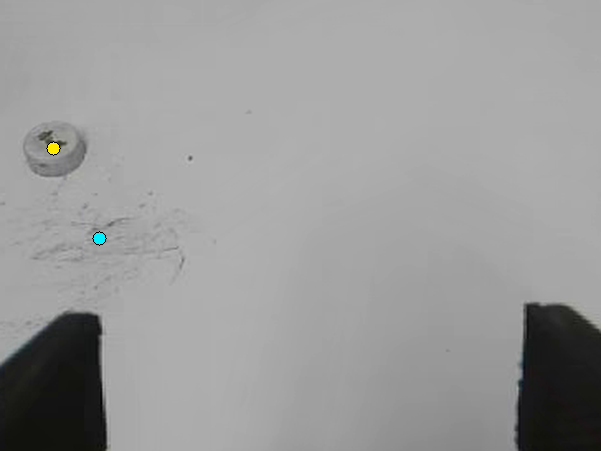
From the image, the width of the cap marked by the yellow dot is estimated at 30 mm.
